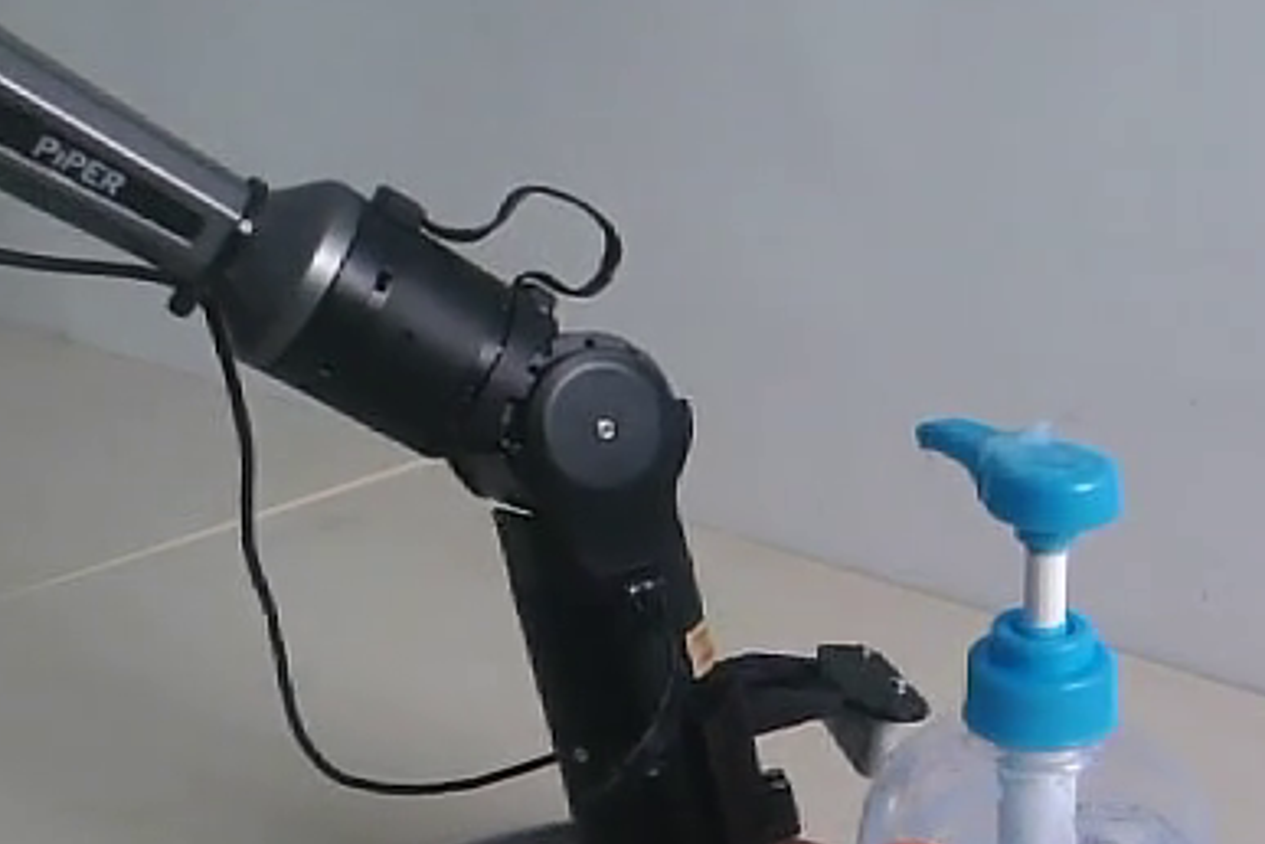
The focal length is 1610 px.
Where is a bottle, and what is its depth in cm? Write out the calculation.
Location: (1073, 819)
Edges: (885, 766), (1183, 774)
Span in the image = sqrt((1183 - 885)**2 + (774 - 766)**2) = 298 px
Physical span ~ 7.7 cm
Distance = focal length * physical span / span in the image = 1610 * 7.7 / 298 = 41.6 cm
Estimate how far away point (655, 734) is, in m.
0.473
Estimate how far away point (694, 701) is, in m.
0.477
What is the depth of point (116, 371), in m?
1.367
